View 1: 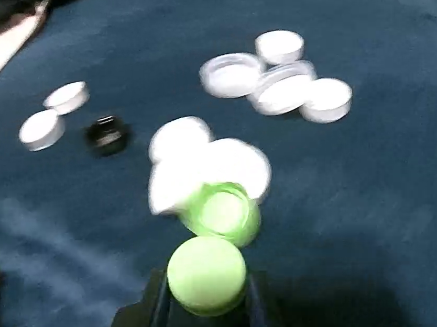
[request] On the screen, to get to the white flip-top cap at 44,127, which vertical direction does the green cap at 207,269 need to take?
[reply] Up.
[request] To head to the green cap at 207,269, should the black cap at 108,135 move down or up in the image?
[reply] Down.
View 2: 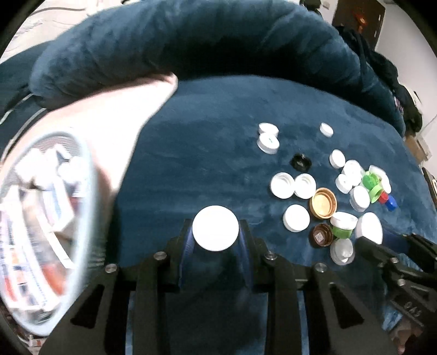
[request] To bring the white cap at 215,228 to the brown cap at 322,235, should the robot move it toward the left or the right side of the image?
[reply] Right.
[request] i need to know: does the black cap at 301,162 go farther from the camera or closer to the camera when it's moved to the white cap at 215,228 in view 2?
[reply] Closer.
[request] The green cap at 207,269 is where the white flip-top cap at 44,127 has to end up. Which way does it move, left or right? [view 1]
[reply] Right.
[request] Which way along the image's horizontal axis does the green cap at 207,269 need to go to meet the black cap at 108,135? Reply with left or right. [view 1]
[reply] Left.
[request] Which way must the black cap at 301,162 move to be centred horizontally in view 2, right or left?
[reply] Left.
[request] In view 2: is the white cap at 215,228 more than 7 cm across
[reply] No.
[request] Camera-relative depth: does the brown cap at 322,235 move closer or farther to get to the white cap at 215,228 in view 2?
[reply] Closer.
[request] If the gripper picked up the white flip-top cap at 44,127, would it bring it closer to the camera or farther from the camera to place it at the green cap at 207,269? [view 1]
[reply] Closer.
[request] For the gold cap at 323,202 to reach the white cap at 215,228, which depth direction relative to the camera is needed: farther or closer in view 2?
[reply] Closer.
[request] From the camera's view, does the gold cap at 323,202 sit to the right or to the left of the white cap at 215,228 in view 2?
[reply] Right.
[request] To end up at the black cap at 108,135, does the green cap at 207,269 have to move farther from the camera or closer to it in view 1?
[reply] Farther.
